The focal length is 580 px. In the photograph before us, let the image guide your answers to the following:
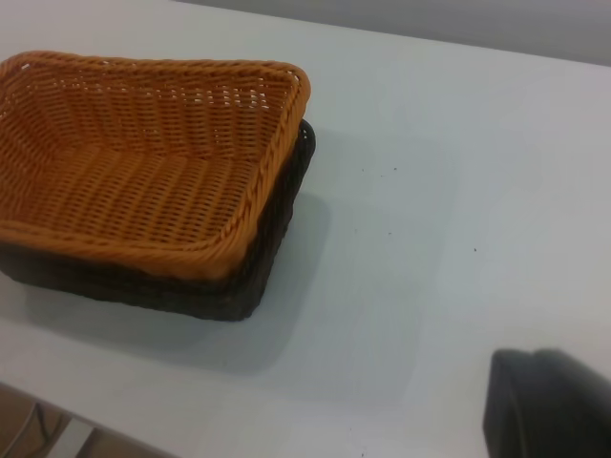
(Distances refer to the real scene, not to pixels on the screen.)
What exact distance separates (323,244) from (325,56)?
7.93 inches

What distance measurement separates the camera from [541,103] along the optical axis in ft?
1.512

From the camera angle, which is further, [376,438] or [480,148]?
[480,148]

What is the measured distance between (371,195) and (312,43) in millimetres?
184

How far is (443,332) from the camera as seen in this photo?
1.148ft

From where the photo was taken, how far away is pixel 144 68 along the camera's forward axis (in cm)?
41.0

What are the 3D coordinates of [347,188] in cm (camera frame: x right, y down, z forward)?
(3.4, -3.3, 41.9)

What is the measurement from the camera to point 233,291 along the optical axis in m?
0.321

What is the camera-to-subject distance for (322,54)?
0.512m

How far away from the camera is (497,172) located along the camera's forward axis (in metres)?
0.420

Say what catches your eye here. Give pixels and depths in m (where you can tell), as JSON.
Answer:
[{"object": "brown basket", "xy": [143, 163]}, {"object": "black basket", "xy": [267, 258], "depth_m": 0.338}]

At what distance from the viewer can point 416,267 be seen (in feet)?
1.238

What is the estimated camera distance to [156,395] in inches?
13.34

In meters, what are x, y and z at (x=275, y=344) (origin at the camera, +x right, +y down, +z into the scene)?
(-0.015, 0.067, 0.351)

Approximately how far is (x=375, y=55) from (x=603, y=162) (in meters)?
0.204

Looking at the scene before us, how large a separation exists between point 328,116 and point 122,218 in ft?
0.584

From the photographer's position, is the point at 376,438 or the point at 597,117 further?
the point at 597,117
